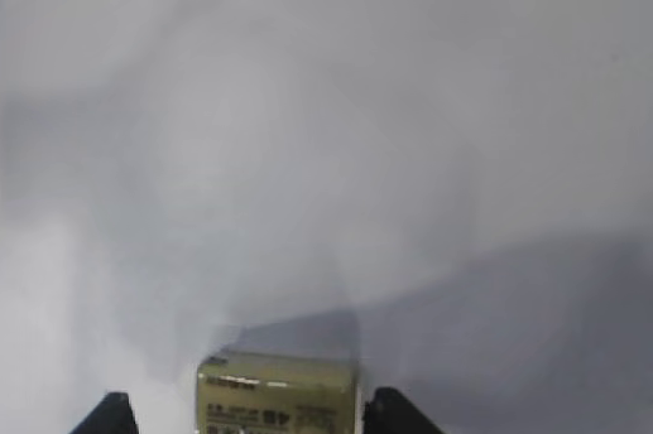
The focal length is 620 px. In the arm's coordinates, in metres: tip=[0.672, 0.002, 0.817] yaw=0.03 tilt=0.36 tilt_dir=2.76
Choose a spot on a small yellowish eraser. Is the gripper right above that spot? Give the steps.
Small yellowish eraser: at (272, 413)
Going straight down, the gripper lands at: (245, 408)
Gap right in the picture ~ 0.007 m
Gap up in the picture ~ 0.005 m
Picture right, in the arm's axes = (cos(yaw), sin(yaw)) = (cos(0.03), sin(0.03)) = (1.000, 0.030)
Picture up, in the arm's axes = (-sin(yaw), cos(yaw)) = (-0.030, 1.000)
Move = gap right * picture right + gap up * picture up = 0.007 * (1.000, 0.030) + 0.005 * (-0.030, 1.000) = (0.007, 0.005) m
New position = tip + move = (0.672, 0.002) + (0.007, 0.005) = (0.679, 0.007) m
Distance to move = sqrt(0.007**2 + 0.005**2) = 0.009 m
Lined up (within 0.02 m)? 0.009 < 0.02, so yes
